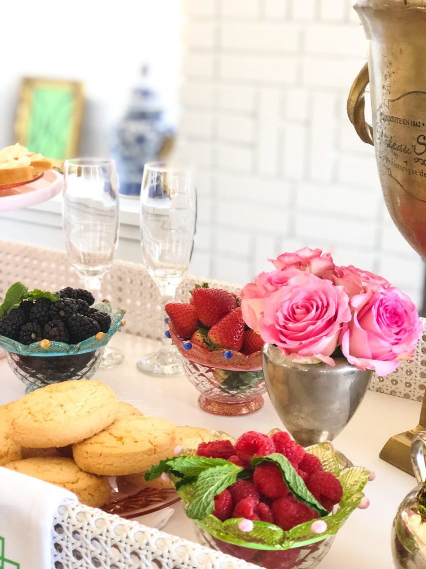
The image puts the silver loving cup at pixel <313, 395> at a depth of 900 millimeters.
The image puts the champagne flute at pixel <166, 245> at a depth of 1147 millimeters.
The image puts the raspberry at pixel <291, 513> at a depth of 780 millimeters.
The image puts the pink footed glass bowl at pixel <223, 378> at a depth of 1027 millimeters.
